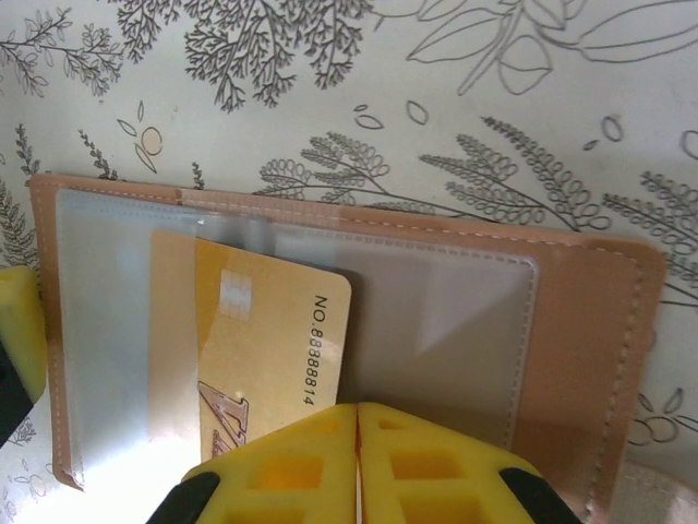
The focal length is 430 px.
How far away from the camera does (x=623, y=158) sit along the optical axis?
0.072m

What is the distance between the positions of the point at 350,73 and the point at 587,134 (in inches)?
1.86

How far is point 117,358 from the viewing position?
128 mm

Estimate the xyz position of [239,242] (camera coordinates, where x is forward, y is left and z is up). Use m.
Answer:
(0.104, 0.028, 0.005)

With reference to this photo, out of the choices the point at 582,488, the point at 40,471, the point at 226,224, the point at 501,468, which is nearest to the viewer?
the point at 501,468

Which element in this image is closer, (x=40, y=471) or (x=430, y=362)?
(x=430, y=362)

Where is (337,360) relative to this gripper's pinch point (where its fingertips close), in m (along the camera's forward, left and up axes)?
(0.002, 0.004, 0.014)

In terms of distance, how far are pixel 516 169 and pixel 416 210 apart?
21 millimetres

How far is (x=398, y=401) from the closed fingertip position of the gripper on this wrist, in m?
0.010

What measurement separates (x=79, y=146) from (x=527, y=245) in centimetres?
12.6

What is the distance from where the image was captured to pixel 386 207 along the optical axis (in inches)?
3.55

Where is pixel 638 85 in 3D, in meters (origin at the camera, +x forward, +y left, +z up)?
(0.070, -0.048, 0.029)

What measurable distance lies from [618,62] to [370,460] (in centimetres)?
7.7

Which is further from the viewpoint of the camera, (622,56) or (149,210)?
(149,210)

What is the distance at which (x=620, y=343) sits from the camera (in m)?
0.076

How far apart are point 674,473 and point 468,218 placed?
59mm

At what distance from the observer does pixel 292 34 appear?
92 mm

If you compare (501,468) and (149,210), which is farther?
(149,210)

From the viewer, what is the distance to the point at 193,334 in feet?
0.371

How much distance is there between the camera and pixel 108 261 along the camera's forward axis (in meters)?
0.123

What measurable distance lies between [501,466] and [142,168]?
111mm

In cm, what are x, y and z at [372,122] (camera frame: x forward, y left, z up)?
(8.9, -0.4, 2.9)

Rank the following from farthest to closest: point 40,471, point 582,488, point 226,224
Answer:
1. point 40,471
2. point 226,224
3. point 582,488

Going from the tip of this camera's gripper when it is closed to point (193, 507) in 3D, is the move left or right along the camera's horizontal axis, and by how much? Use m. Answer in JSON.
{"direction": "left", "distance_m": 0.022}

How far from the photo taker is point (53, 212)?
13.0 centimetres

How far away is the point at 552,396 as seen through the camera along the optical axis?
82 millimetres

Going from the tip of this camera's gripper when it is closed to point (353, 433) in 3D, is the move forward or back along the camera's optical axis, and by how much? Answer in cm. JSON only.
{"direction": "back", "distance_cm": 1.8}
